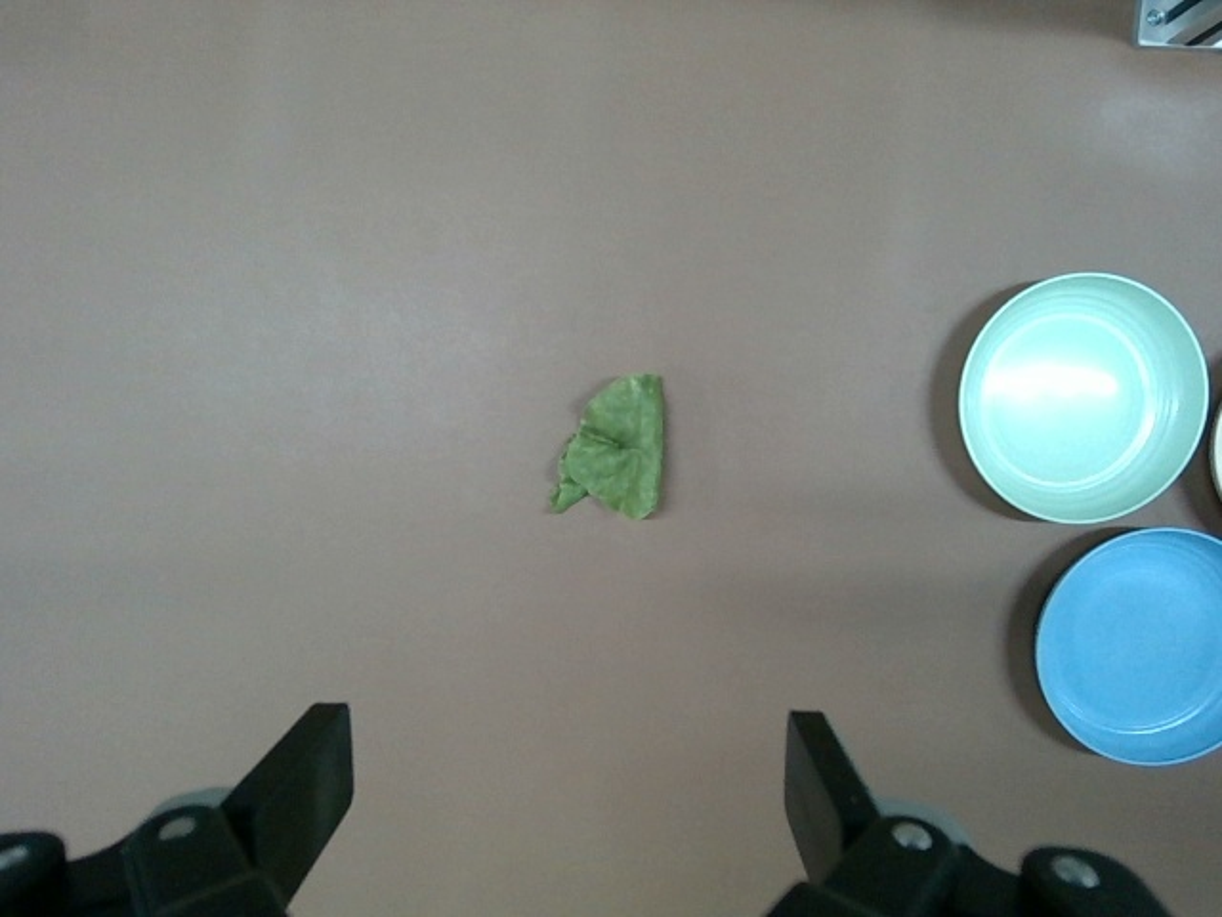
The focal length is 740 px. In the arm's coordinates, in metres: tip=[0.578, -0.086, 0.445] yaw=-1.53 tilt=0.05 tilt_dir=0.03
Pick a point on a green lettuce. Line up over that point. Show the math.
Green lettuce: pixel (615, 447)
Spot straight below the gripper: (605, 521)
Error right in the image ≈ 0.009 m
Error up in the image ≈ 0.061 m
Image right, in the arm's axes = (cos(yaw), sin(yaw)) = (cos(-1.53), sin(-1.53)) = (0.041, -0.999)
Image up, in the arm's axes = (-sin(yaw), cos(yaw)) = (0.999, 0.041)
Move = error right × image right + error up × image up = 0.009 × (0.041, -0.999) + 0.061 × (0.999, 0.041) = (0.061, -0.006) m
New position = tip + move = (0.578, -0.086) + (0.061, -0.006) = (0.639, -0.092) m
Length of the move = √(0.061² + (-0.006)²) = 0.061 m
Lined up before the move (within 0.02 m)? 0.061 ≥ 0.02, so no
